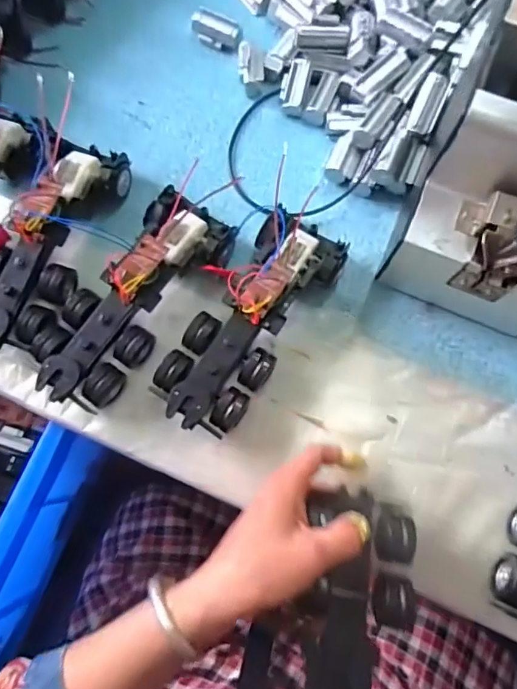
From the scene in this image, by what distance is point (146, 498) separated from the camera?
53.4 centimetres

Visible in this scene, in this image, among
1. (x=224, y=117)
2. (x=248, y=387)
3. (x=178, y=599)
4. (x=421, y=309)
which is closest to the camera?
(x=178, y=599)

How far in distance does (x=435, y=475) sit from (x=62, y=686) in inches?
11.14

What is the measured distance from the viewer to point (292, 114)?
458 millimetres

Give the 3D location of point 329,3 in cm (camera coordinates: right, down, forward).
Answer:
(6.8, -32.8, 45.2)

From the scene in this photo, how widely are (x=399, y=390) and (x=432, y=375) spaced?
31 millimetres

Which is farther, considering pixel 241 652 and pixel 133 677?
pixel 241 652

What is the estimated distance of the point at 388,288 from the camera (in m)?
0.418

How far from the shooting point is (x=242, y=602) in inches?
11.27

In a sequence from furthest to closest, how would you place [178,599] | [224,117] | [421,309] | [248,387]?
[224,117], [421,309], [248,387], [178,599]

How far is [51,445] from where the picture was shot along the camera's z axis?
40.2 centimetres

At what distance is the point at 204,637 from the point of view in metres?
0.286

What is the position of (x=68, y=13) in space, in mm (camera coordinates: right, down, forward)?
(-196, -342, 479)

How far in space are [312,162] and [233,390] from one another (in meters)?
0.233

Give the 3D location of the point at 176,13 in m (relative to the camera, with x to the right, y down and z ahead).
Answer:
(-0.087, -0.352, 0.495)

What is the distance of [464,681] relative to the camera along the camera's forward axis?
45.1 cm

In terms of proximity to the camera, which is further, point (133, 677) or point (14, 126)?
point (14, 126)

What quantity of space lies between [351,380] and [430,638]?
26.4cm

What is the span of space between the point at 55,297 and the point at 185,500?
0.267 metres

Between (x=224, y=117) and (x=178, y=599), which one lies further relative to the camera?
(x=224, y=117)

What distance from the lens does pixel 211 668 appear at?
42.3 centimetres

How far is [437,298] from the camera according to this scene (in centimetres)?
41.2

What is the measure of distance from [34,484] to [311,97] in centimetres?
42.1
